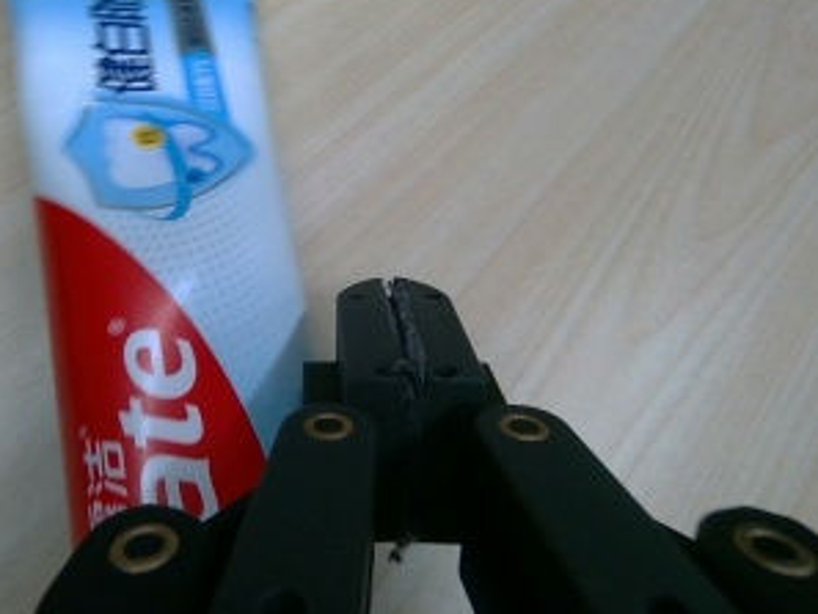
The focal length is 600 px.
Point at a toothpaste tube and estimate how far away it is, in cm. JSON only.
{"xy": [172, 271], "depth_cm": 10.3}
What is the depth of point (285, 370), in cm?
9.0
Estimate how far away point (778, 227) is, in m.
0.16
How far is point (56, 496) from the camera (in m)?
0.11
